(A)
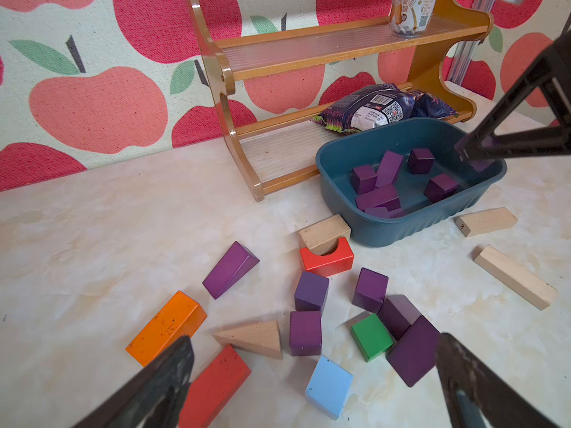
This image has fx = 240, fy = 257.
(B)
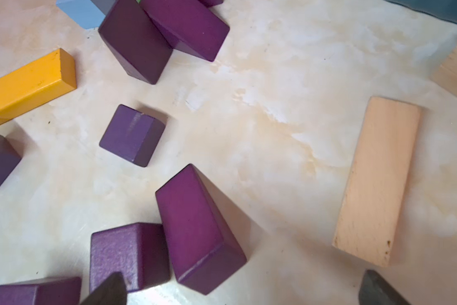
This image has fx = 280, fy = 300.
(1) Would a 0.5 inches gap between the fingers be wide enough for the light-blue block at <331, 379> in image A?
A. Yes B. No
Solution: B. No
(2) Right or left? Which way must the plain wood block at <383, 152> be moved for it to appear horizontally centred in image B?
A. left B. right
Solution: A. left
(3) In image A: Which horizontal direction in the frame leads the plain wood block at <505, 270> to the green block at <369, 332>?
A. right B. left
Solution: B. left
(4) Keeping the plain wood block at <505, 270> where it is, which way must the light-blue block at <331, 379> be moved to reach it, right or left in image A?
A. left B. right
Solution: B. right
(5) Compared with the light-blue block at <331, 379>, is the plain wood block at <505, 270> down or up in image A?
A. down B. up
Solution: B. up
